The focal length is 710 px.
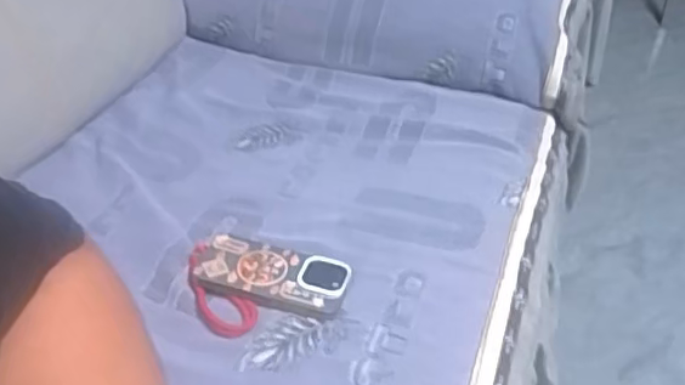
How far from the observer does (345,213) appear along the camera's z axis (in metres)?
0.791

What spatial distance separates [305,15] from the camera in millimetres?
1060

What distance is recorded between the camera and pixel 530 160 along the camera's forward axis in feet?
2.913

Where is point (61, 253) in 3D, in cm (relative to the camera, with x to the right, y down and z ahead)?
(-13.0, 2.8, 33.1)

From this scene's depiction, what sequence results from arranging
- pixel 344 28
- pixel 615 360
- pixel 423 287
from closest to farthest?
1. pixel 423 287
2. pixel 344 28
3. pixel 615 360

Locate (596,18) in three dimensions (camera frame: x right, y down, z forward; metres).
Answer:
(0.385, -0.263, 1.083)

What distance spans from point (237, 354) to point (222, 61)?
0.575m

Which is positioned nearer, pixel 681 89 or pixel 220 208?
pixel 220 208

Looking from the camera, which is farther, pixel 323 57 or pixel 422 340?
pixel 323 57

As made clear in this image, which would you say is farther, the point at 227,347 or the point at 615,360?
the point at 615,360

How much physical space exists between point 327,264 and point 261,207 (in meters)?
0.129

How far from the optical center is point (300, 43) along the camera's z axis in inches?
41.53

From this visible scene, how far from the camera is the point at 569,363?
1171 millimetres

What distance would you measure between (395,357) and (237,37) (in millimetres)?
624

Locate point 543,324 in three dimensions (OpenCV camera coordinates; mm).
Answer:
(203, 134, 722)

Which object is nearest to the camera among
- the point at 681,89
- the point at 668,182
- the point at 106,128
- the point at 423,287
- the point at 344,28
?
the point at 423,287

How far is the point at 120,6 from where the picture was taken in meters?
0.934

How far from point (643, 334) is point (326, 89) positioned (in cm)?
70.6

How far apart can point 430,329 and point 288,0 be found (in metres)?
0.608

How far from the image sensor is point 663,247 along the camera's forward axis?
139.1 cm

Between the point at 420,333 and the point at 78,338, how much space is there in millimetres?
414

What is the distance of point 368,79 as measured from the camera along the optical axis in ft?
3.362

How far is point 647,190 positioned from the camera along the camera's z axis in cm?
152.4
